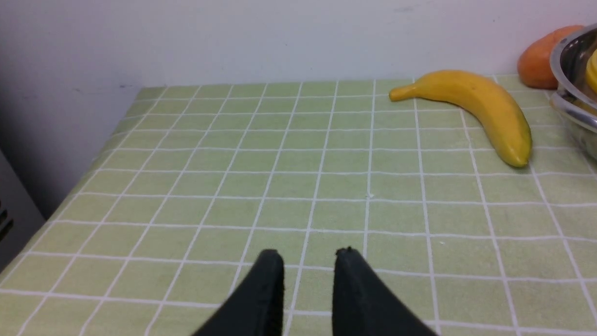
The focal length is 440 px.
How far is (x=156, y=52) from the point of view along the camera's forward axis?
59.1 centimetres

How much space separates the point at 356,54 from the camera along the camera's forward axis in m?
0.558

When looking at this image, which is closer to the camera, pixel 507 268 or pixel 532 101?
pixel 507 268

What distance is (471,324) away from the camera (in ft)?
0.887

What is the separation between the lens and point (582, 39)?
1.443 feet

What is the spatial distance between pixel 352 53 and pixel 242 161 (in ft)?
0.717

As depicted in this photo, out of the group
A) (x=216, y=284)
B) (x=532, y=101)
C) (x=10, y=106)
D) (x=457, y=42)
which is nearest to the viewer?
(x=216, y=284)

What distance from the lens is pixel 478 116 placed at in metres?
0.445

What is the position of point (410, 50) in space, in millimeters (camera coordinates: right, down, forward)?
(139, -145, 547)

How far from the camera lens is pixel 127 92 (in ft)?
2.088

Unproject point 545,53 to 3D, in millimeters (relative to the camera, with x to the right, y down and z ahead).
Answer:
(266, -124, 476)

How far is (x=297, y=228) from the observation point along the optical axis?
356 millimetres

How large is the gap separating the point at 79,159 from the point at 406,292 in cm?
62.6

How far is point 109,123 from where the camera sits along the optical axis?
676 millimetres

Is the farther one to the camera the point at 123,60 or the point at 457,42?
the point at 123,60

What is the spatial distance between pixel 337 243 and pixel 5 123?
63.0 cm

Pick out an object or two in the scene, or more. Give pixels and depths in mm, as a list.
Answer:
- pot (577,122): 323 mm

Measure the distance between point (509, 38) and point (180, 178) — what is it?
1.345 feet
